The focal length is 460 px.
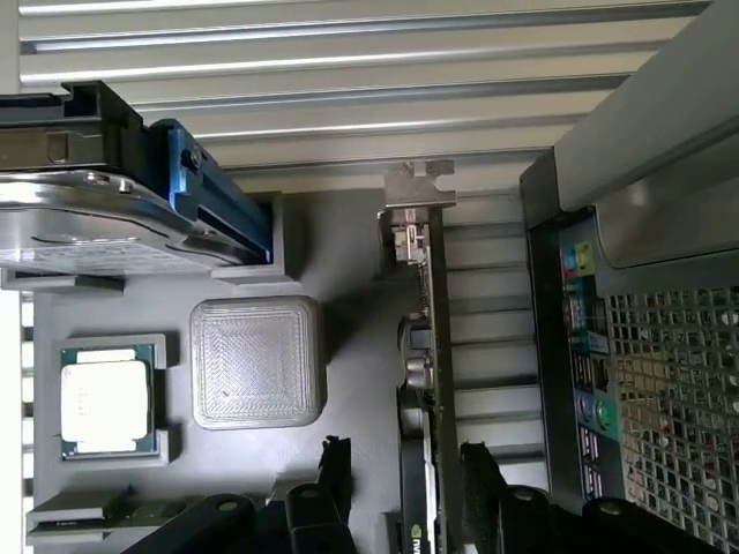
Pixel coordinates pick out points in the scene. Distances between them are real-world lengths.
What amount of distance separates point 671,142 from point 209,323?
128mm

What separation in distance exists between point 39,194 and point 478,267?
19.8 centimetres

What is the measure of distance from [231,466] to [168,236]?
0.14 metres

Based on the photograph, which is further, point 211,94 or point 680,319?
point 211,94

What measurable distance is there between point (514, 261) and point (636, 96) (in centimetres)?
11.8

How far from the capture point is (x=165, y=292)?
238 mm

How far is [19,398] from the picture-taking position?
240 millimetres

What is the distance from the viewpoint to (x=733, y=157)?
0.369 feet

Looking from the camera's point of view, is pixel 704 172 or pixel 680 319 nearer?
pixel 704 172

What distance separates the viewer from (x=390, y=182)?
12.2 centimetres

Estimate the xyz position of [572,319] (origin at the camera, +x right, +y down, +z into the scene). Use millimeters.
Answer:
(97, 18, 216)

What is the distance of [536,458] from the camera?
23.9cm

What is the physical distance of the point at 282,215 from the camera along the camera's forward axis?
0.20 metres

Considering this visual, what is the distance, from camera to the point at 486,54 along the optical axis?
10.03 inches

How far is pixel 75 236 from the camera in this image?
128mm

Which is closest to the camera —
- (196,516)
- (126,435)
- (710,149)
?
(196,516)

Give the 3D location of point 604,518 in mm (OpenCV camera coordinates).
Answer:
(46, 46, 87)

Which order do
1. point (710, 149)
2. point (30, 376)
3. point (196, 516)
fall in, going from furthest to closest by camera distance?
1. point (30, 376)
2. point (710, 149)
3. point (196, 516)

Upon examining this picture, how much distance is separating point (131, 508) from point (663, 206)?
264 millimetres

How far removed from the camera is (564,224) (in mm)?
213

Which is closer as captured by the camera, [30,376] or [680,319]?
[680,319]

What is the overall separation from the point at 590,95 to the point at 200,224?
0.744ft

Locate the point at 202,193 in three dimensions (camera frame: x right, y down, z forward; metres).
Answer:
(-0.047, -0.025, 0.130)
